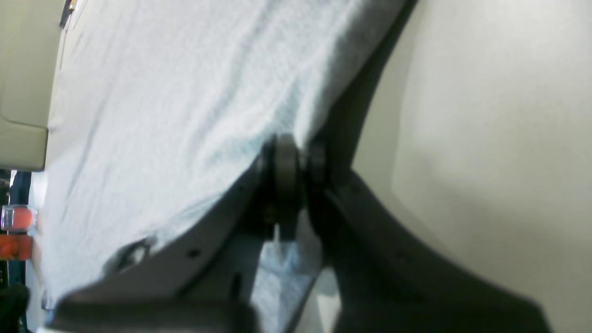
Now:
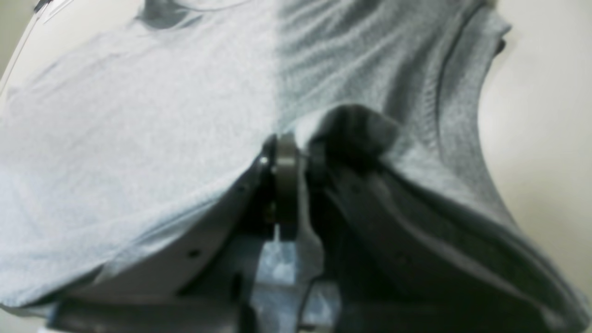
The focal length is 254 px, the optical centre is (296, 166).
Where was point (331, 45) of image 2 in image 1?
out of view
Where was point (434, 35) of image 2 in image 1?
out of view
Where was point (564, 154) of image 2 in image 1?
out of view
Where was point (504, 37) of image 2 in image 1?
out of view
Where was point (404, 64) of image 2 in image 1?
out of view
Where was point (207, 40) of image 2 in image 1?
out of view
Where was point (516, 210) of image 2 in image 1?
out of view
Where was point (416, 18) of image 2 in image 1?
out of view
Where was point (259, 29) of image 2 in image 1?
out of view
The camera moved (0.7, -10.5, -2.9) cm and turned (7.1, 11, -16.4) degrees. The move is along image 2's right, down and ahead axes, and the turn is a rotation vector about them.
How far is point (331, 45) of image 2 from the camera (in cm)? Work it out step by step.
Same point in image 1: out of view, so can't triangulate
Estimated depth ≈ 18.9 cm
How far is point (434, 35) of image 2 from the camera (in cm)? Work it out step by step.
Same point in image 1: out of view, so can't triangulate
Estimated depth ≈ 15.9 cm
